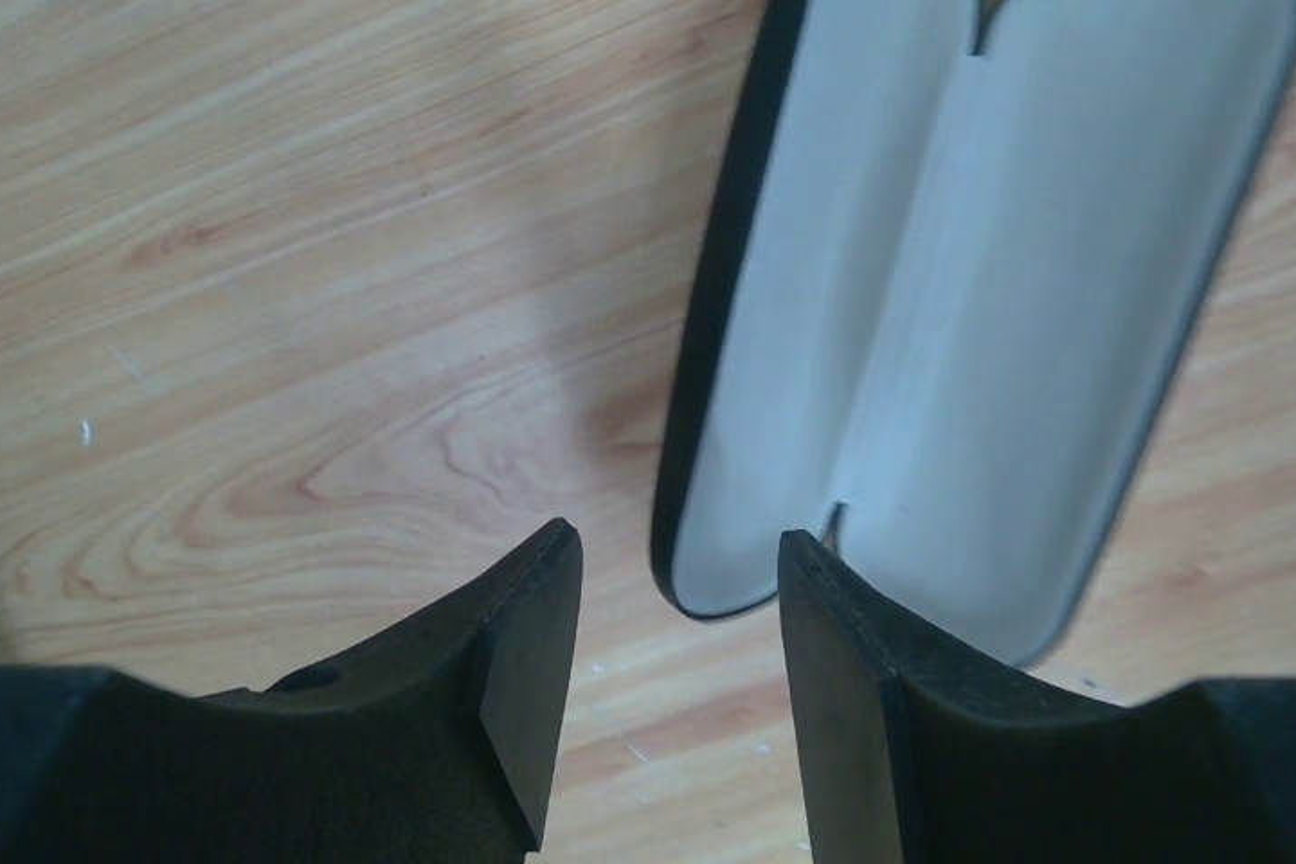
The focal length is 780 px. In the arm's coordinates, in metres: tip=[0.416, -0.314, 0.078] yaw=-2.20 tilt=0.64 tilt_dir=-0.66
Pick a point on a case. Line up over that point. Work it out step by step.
Case: at (990, 161)
Where the gripper would land: (673, 459)
Error right in the image ≈ 0.074 m
Error up in the image ≈ 0.075 m
Image right, in the arm's axes = (cos(yaw), sin(yaw)) = (cos(-2.20), sin(-2.20)) = (-0.589, -0.808)
Image up, in the arm's axes = (-sin(yaw), cos(yaw)) = (0.808, -0.589)
Move = error right · image right + error up · image up = 0.074 · (-0.589, -0.808) + 0.075 · (0.808, -0.589) = (0.017, -0.104) m
New position = tip + move = (0.416, -0.314) + (0.017, -0.104) = (0.433, -0.418) m
Distance to move = √(0.017² + (-0.104)²) = 0.105 m
Lined up to begin with (within 0.02 m)? 0.105 ≥ 0.02, so no
